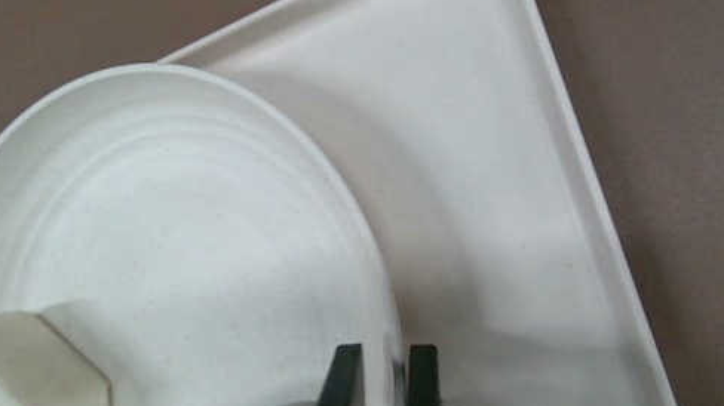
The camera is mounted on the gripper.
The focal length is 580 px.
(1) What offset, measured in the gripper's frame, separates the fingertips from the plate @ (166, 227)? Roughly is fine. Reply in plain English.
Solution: 79 mm left, 34 mm up and 43 mm forward to reach the plate.
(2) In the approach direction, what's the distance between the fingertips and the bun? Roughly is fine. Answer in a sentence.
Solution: It's 15 mm.
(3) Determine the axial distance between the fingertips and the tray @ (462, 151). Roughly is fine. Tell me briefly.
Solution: 20 mm or so.
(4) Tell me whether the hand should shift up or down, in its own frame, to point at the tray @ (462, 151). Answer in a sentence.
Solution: To aim directly at the tray @ (462, 151), the end effector must shift, in its own frame, up.
